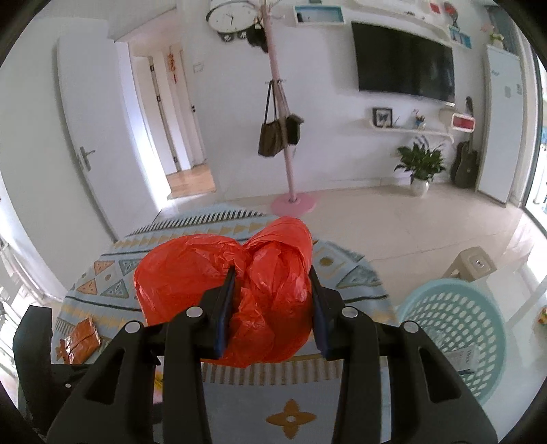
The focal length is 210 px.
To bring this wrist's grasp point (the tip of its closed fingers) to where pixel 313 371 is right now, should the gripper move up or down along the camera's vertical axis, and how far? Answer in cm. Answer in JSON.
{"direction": "down", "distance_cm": 10.6}

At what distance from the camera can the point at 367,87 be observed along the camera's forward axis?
1.26 m

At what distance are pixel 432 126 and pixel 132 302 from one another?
7.538 ft

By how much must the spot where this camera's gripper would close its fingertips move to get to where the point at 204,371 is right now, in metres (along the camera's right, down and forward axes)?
(-0.073, 0.121, 0.044)

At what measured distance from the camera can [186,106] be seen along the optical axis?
2654 millimetres

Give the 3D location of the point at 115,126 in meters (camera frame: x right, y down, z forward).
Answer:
(-1.394, -0.845, 1.325)

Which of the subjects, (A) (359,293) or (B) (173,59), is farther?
(B) (173,59)

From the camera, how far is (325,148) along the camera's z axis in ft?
5.36

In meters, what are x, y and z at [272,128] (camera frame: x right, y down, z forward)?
(-0.002, -0.618, 1.297)

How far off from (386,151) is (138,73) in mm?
3169

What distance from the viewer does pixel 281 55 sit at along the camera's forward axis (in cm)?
119.9

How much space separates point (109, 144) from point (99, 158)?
0.18 meters

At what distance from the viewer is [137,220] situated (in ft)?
5.48

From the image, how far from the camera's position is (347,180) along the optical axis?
1793 mm

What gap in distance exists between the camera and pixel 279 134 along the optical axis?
4.406 ft

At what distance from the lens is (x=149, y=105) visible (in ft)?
7.53

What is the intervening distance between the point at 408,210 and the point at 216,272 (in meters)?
1.75

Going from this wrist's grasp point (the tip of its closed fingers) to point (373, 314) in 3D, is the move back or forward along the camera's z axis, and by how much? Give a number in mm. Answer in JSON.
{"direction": "forward", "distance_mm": 68}

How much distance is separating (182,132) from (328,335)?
3393 mm

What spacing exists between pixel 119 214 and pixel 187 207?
2.465 ft

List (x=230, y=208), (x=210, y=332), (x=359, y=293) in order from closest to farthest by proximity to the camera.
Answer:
(x=210, y=332) < (x=359, y=293) < (x=230, y=208)

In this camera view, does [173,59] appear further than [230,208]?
Yes

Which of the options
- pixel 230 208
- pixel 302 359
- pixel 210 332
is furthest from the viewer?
pixel 230 208

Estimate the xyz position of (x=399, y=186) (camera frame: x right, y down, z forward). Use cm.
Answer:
(121.6, -34.7, 173.7)

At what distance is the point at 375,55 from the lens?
1.08 metres

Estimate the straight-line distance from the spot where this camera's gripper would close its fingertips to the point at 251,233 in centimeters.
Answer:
21.6
